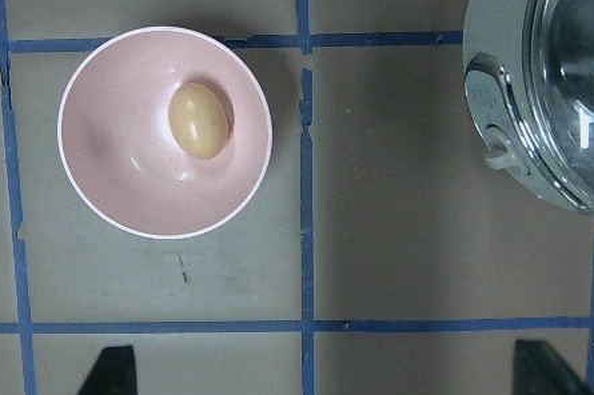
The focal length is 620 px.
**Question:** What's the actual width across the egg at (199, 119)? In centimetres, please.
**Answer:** My estimate is 5.3 centimetres.

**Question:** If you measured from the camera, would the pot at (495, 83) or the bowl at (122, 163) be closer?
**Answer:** It looks like the pot is nearer.

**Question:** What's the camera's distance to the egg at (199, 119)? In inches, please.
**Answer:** Close to 18.1 inches.

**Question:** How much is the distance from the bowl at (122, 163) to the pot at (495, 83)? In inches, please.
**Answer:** Around 11.1 inches, point to point.

